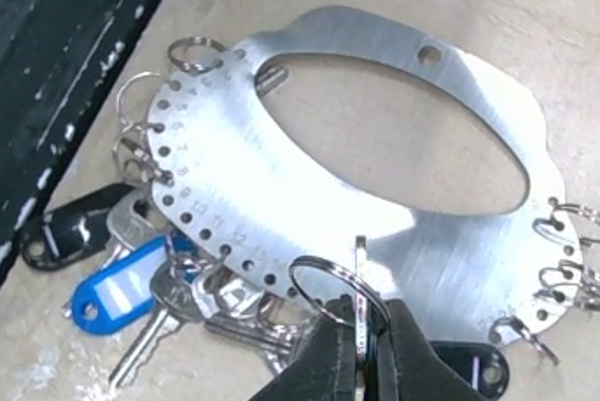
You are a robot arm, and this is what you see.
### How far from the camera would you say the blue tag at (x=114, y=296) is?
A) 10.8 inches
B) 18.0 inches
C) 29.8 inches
A

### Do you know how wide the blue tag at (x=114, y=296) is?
0.9 inches

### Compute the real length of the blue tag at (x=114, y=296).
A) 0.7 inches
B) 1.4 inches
B

